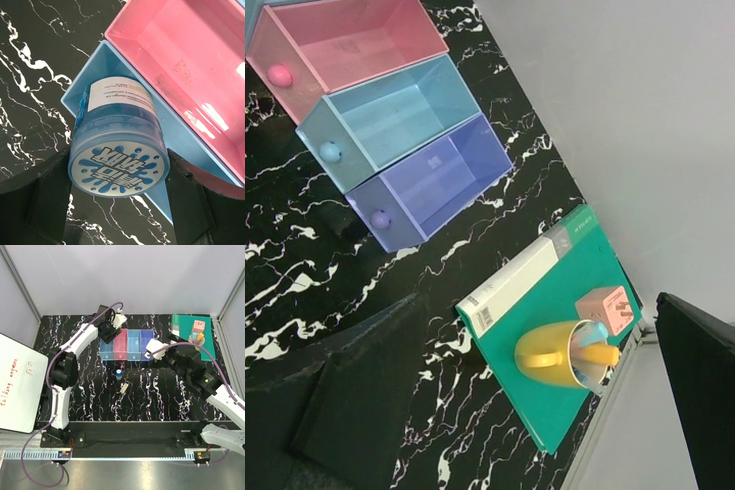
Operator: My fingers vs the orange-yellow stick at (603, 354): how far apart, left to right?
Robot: right: 76 mm
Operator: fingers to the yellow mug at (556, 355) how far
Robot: 316 mm
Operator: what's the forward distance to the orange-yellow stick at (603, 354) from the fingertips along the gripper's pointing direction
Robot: 136 mm
